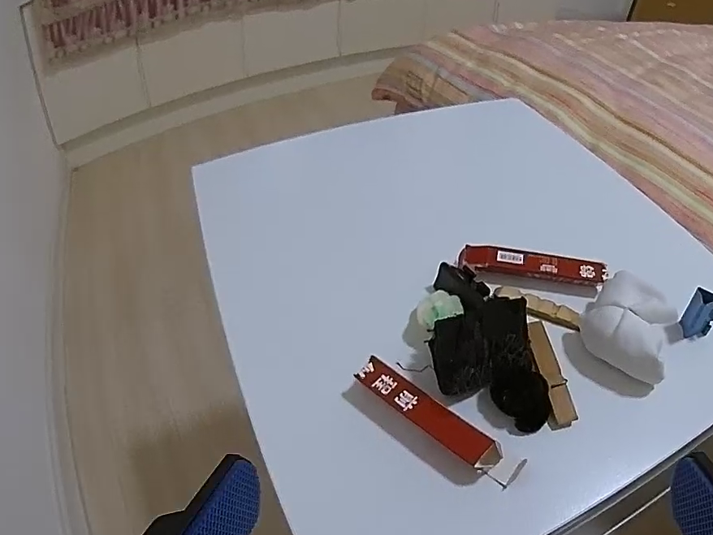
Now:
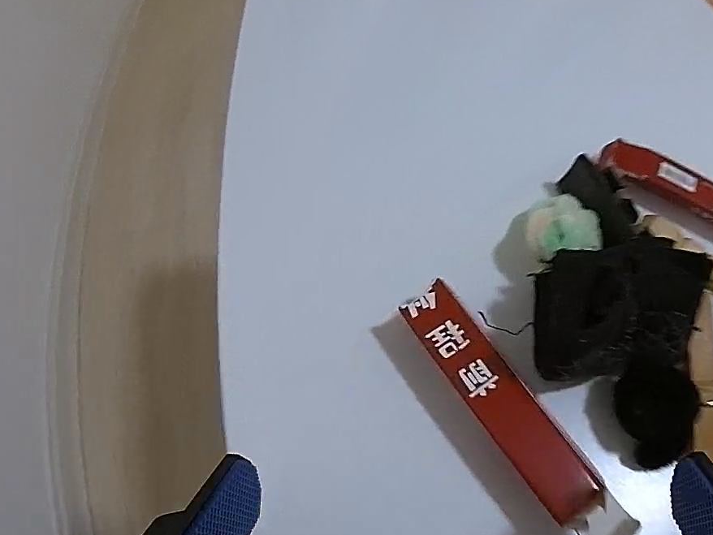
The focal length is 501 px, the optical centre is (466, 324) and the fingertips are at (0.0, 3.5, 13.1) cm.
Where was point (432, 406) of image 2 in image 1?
[385, 426]
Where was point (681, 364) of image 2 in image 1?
[530, 365]
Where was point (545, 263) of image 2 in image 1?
[431, 332]
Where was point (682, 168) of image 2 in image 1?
[512, 250]
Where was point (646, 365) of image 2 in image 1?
[503, 371]
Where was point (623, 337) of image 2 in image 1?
[483, 358]
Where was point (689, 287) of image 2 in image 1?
[515, 319]
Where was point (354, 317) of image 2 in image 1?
[327, 388]
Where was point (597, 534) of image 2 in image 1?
[505, 475]
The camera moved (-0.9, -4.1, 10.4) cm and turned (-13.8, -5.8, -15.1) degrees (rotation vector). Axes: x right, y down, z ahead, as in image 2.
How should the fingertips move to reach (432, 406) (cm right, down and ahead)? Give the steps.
Same point in image 1: (385, 426)
Lens distortion: small
Corrected for the turn = (385, 426) rotated by (13.8, 5.8, 15.1) degrees = (429, 287)
Disparity in y = 287 - 406 = -119 px
Pixels from centre = 287 - 324 = -37 px
Depth = (focal length * move down - pixels from centre * move ahead) / disparity = (501 * (-4.1) - (-37) * 10.4) / (-119) = (-2054.1 - (-384.8)) / (-119) = -1669.3 / (-119) = 14.0 cm
Right of the camera = (x - centre x) * depth / focal length = (432 - 466) * 14.0 / 501 = -1.0 cm
Down from the camera = (y - centre y) * depth / focal length = (406 - 324) * 14.0 / 501 = 2.3 cm
Offset = (right, down, depth) - fingertips = (-1.0, 2.3, 14.0) - (0.0, 3.5, 13.1) = (-1.0, -1.2, 0.9) cm
Is that point where the fingertips would close? maybe
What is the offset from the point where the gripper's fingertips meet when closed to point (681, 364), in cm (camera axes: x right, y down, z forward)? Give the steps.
Same point in image 1: (530, 365)
Lens distortion: too large to triangulate
Depth: about 15.4 cm
Right of the camera: about 7.1 cm
Down from the camera: about 1.3 cm
Offset = (right, down, depth) - fingertips = (7.1, 1.3, 15.4) - (0.0, 3.5, 13.1) = (7.1, -2.2, 2.3) cm
Is that point where the fingertips would close? no
